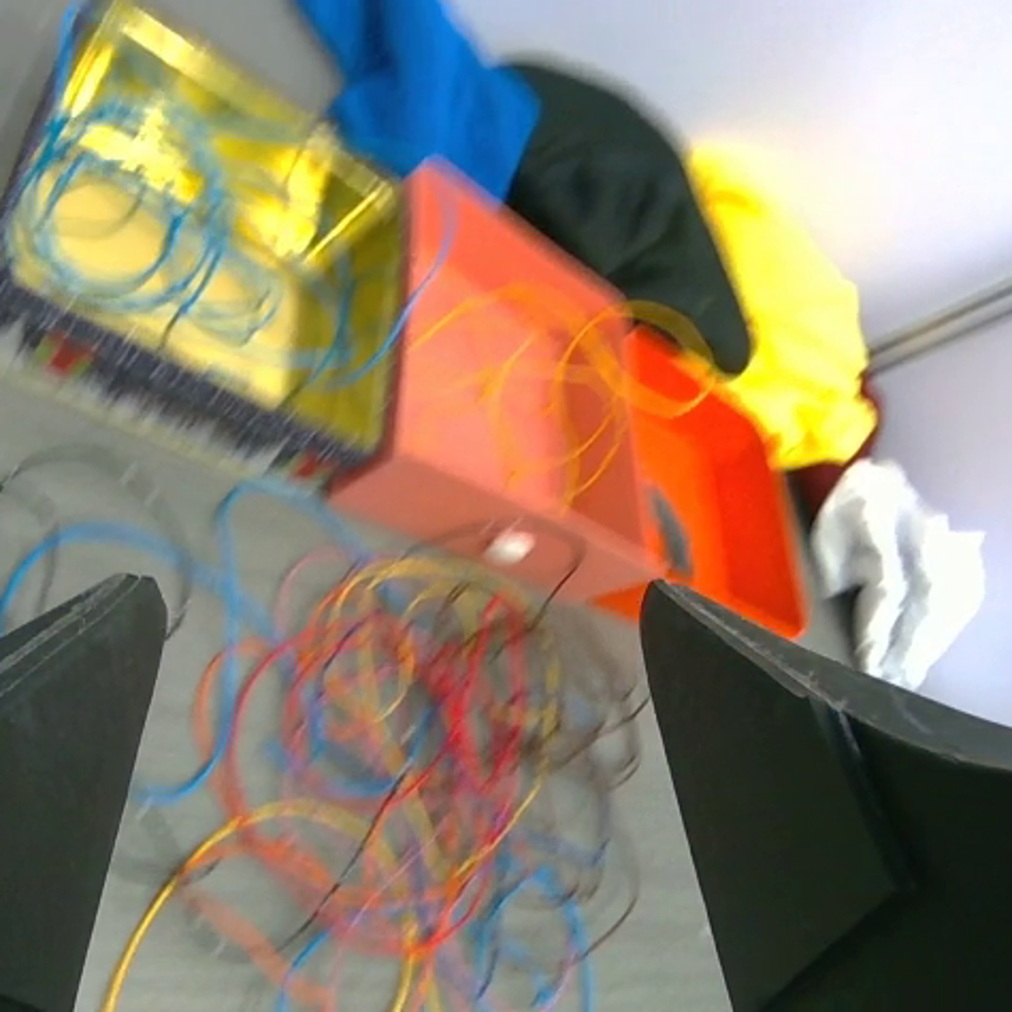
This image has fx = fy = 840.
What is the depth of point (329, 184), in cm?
43.6
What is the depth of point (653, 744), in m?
0.51
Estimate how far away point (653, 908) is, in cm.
45.5
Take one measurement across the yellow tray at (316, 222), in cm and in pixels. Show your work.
Real span ≈ 16.6 cm
Edges: (66, 138), (398, 309)
Span in the image = √((398 − 66)² + (309 − 138)²) = 373 px
